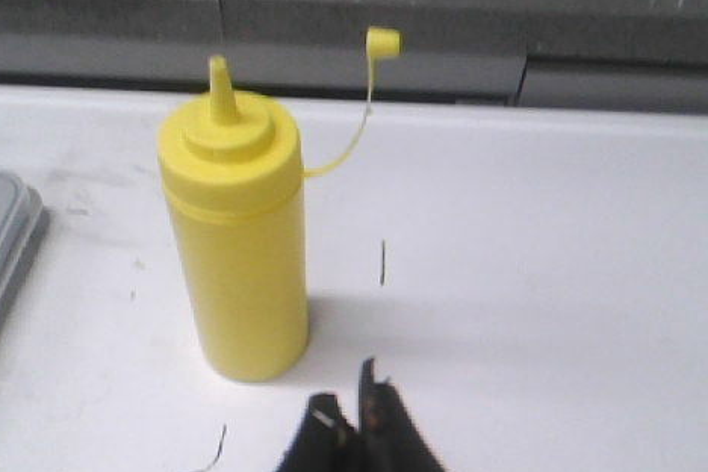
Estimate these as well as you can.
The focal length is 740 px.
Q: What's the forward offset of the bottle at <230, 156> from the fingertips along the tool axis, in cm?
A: 19.4cm along the approach axis.
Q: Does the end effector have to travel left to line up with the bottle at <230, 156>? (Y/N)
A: Y.
